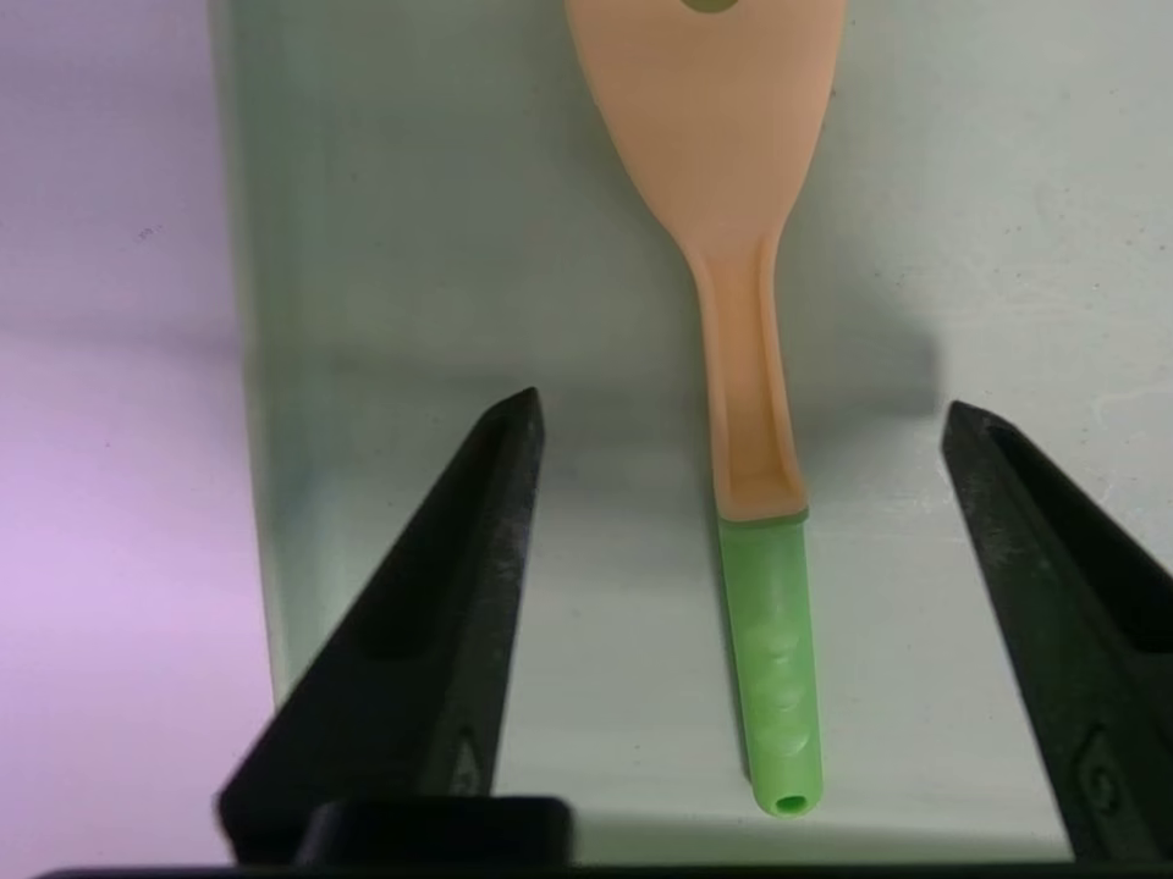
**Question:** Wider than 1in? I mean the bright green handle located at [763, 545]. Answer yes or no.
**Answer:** no

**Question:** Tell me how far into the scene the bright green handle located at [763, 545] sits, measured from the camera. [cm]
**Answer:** 13.1

